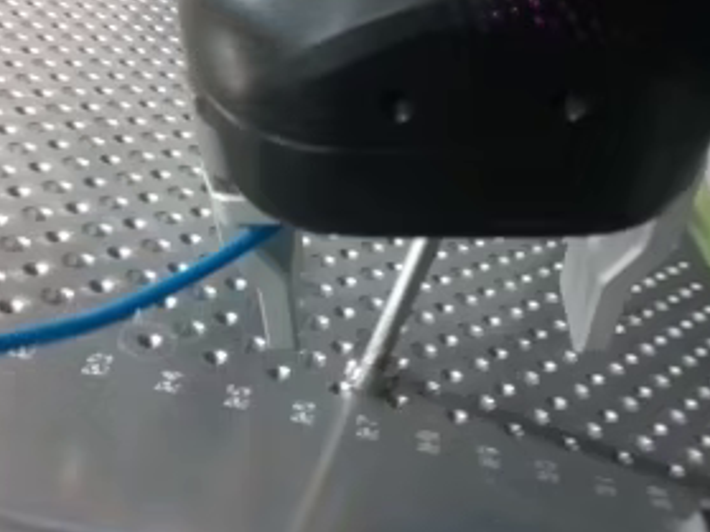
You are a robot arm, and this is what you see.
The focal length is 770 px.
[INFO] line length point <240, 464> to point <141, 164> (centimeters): 15.7
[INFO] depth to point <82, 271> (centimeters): 25.1
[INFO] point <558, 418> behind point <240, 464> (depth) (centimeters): 5.8
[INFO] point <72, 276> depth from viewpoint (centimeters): 24.8
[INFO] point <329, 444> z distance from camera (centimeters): 22.1
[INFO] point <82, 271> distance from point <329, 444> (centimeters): 9.9
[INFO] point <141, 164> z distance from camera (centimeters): 31.8
